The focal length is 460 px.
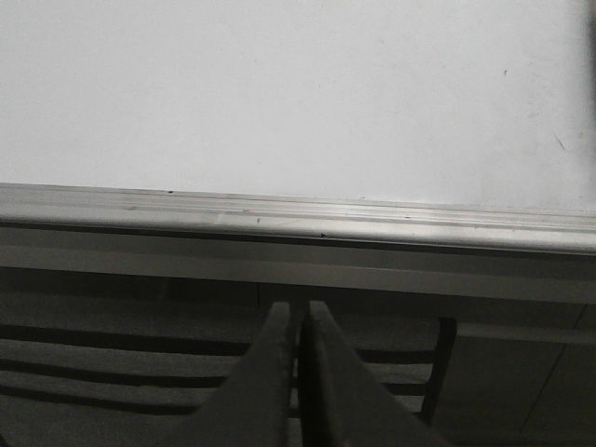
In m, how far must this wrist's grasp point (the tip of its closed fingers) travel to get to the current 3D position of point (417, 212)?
0.14

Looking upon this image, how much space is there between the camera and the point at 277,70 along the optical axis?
0.796ft

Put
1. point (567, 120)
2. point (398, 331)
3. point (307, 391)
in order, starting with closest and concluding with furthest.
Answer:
point (307, 391), point (567, 120), point (398, 331)

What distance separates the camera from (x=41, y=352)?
363 millimetres

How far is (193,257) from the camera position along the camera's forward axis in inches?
10.12

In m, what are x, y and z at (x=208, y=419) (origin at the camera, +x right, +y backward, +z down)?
(-0.013, -0.065, 0.030)

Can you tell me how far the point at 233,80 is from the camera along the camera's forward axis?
0.24m

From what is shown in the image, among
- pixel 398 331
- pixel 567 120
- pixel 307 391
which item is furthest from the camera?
pixel 398 331

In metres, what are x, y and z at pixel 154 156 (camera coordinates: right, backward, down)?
(-0.077, -0.246, -0.026)

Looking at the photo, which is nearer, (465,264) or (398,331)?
(465,264)

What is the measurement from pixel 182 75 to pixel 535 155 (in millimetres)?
187

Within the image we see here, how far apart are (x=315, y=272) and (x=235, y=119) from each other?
0.315 ft

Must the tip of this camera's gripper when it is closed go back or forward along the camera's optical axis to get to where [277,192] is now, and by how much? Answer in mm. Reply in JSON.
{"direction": "forward", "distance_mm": 126}

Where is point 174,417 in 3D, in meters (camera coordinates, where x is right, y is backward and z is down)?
(-0.110, -0.412, 0.189)

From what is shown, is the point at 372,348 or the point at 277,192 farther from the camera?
the point at 372,348

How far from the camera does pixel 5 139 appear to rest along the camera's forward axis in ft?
0.82

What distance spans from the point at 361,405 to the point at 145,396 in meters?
0.37

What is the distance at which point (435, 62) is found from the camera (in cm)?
23.8

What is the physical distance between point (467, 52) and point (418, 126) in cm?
4.5

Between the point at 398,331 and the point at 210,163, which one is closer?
the point at 210,163

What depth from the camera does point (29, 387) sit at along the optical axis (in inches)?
15.66

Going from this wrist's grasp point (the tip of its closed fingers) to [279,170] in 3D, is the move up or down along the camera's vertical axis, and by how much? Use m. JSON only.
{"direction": "up", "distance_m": 0.051}

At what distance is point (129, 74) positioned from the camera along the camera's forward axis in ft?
0.81

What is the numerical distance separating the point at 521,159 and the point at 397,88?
72mm

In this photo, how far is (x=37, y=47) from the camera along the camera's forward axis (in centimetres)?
24.9

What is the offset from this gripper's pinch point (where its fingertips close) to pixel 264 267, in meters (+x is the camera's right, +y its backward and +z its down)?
(-0.019, -0.144, 0.003)

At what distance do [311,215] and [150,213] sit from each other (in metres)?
0.08
